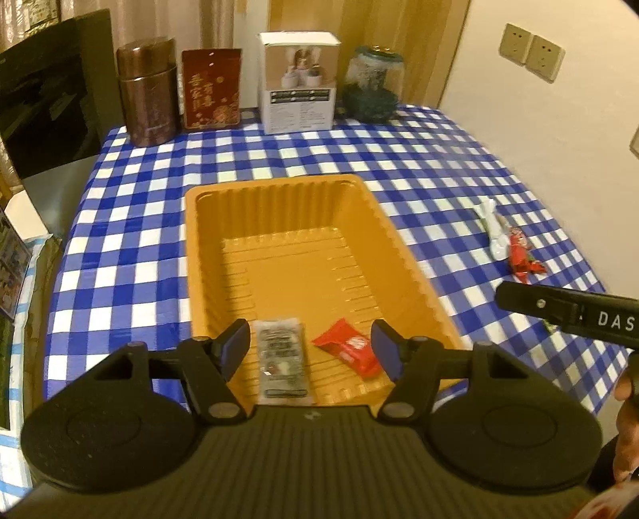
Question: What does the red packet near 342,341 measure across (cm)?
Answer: 3.0 cm

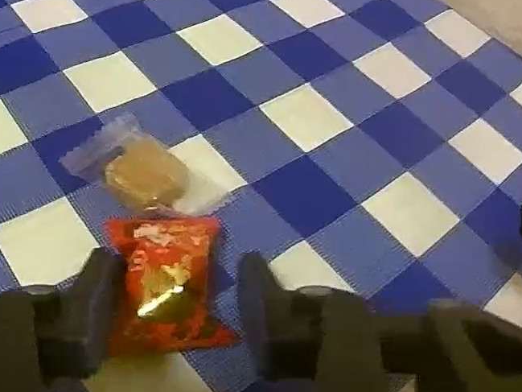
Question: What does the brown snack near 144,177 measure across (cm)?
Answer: 2.3 cm

